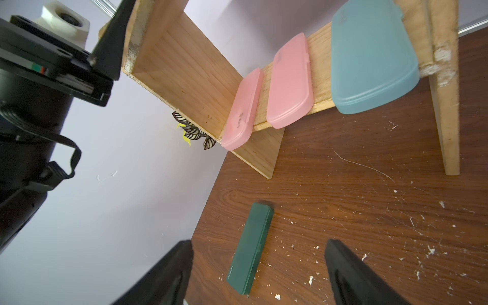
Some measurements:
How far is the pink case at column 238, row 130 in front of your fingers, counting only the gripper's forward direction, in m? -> Approximately 0.244 metres
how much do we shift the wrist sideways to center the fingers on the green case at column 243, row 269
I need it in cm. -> Left 2.5 centimetres
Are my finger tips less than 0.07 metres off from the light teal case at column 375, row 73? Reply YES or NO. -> NO
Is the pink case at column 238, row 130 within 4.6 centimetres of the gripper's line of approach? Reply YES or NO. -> YES
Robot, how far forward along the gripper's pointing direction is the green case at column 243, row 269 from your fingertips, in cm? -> Approximately 19.3 centimetres
